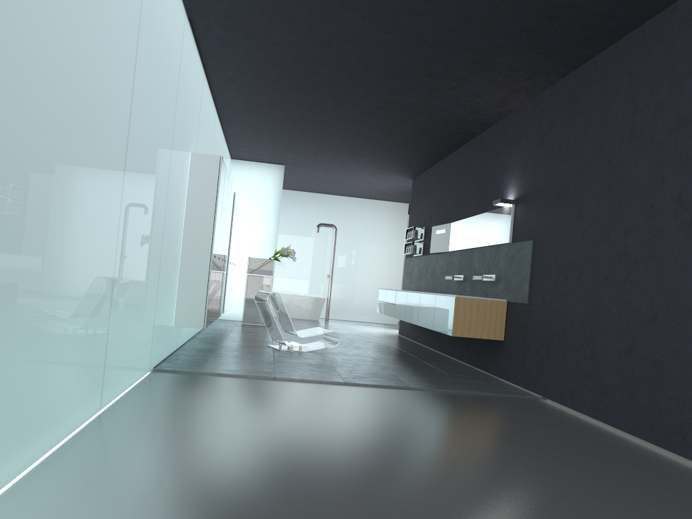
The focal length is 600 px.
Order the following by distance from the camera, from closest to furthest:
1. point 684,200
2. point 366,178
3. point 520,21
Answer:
point 684,200, point 520,21, point 366,178

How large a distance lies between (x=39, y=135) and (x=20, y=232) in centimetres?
47

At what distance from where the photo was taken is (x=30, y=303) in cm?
289

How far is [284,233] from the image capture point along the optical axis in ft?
59.1

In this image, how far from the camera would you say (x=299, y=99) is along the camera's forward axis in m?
8.96

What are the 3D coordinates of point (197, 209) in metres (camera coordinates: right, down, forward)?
(-1.88, -0.80, 7.60)

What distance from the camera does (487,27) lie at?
19.7ft

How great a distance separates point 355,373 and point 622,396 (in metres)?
3.11

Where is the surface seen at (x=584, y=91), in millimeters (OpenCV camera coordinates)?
(2639, -2000, 6620)

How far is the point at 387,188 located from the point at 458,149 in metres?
5.15

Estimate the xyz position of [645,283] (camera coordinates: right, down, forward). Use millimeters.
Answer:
(2618, 95, 5233)

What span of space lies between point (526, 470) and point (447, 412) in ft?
5.52

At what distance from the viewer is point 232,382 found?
610 cm

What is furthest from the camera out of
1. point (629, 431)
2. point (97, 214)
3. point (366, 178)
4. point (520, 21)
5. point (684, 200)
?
point (366, 178)

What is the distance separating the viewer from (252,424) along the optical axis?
14.7 ft

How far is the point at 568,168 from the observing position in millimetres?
6823

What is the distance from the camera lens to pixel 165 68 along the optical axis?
552 cm

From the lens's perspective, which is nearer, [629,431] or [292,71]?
[629,431]

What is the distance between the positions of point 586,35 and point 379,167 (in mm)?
7731

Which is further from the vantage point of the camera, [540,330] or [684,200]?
[540,330]

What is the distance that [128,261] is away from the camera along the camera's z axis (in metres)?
4.79

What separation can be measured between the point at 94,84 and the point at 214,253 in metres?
4.40

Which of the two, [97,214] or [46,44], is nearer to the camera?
[46,44]
